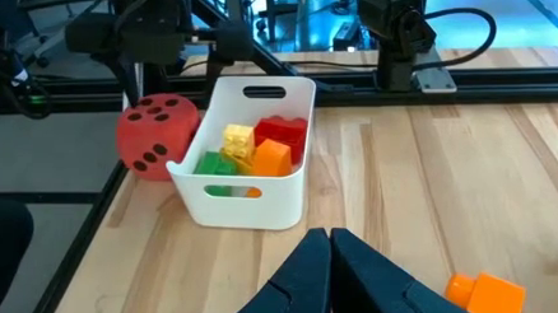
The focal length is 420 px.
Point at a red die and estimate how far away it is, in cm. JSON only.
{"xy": [158, 125], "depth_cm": 46.3}
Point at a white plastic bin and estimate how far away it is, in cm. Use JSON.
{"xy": [274, 210], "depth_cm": 41.8}
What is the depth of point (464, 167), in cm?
50.4
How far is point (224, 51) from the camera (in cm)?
42.6
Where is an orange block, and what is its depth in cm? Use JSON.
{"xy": [489, 297], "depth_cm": 33.5}
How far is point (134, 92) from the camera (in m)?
0.477
